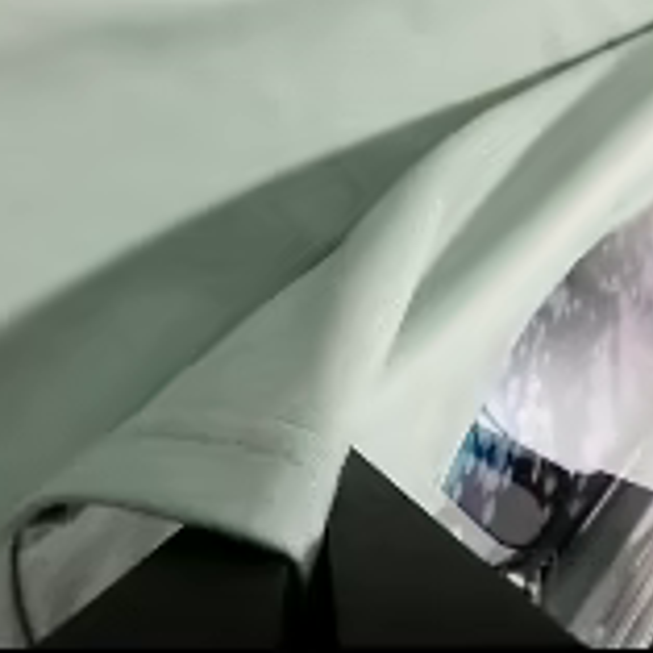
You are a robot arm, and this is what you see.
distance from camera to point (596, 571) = 60.6 centimetres
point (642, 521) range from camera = 65.8 centimetres
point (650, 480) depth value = 65.0 centimetres
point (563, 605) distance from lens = 57.2 centimetres
